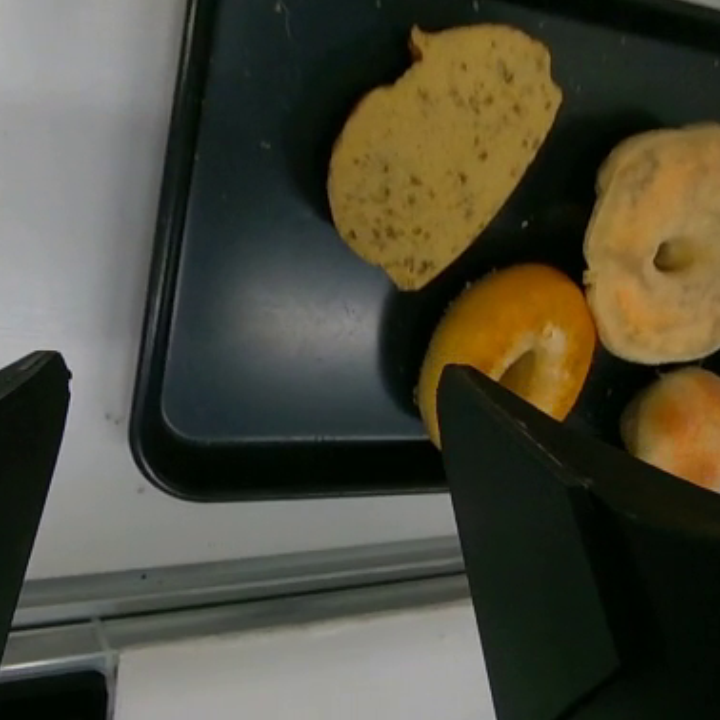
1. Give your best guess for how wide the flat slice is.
4.2 inches
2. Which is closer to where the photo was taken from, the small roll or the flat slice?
the flat slice
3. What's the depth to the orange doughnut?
12.8 inches
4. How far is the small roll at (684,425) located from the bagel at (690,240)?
4.1 inches
